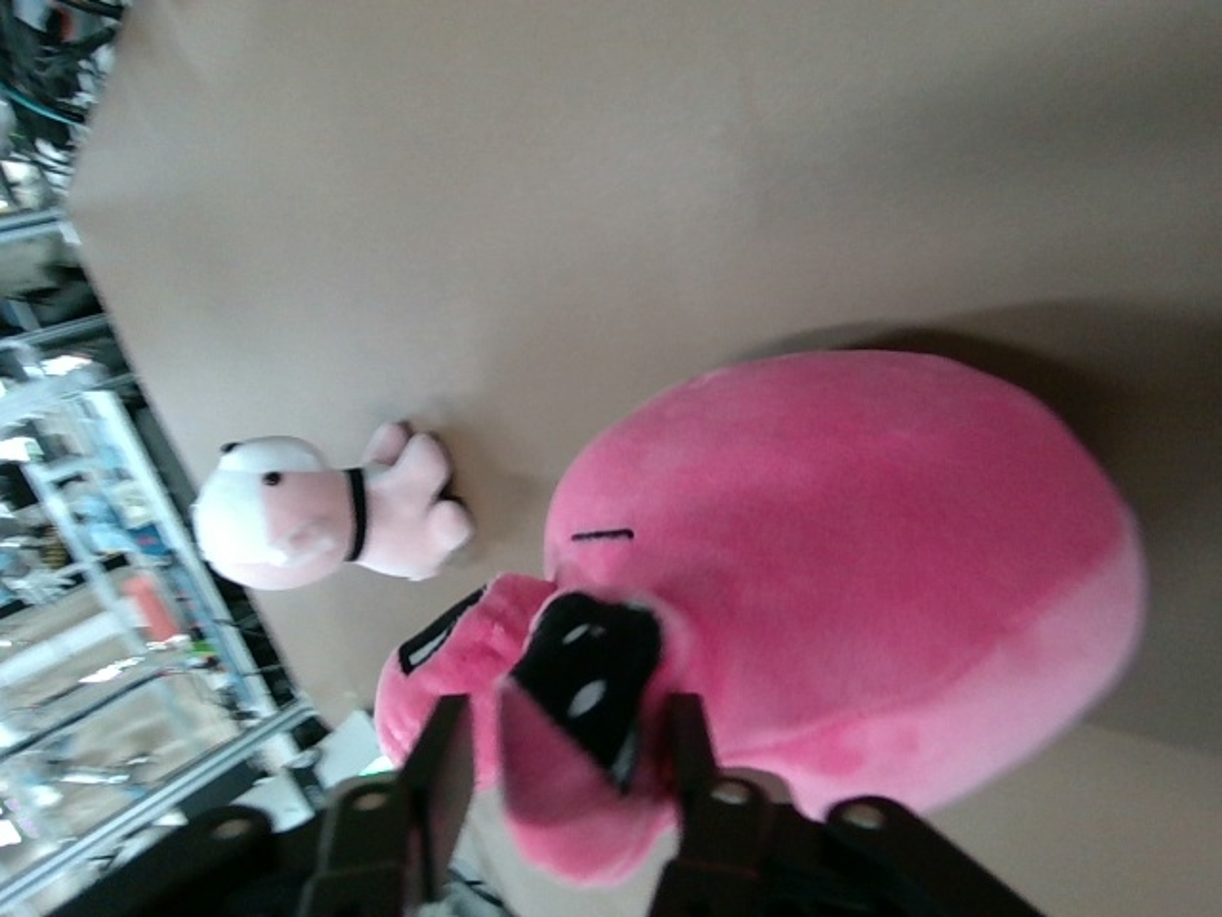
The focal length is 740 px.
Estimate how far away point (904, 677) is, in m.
0.162
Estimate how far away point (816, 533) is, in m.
0.177
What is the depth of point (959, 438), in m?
0.188
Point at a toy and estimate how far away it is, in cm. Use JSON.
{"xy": [863, 549], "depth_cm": 17.4}
